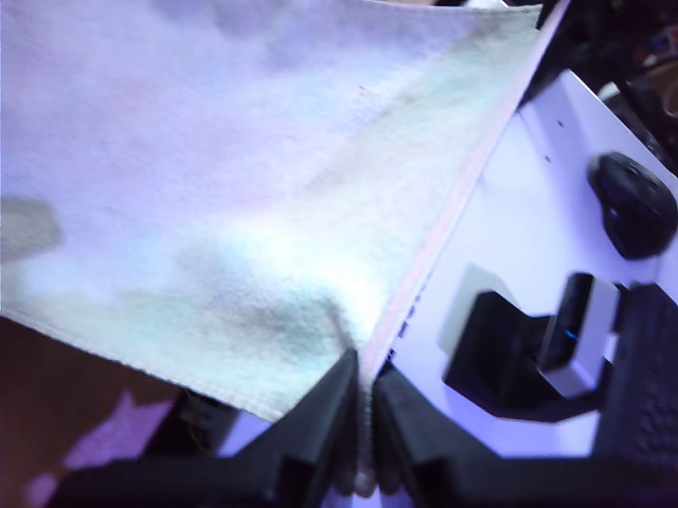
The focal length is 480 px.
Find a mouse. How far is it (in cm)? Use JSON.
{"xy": [635, 202], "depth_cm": 49.4}
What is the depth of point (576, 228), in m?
0.481
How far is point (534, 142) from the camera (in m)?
0.479
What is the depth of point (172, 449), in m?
0.265
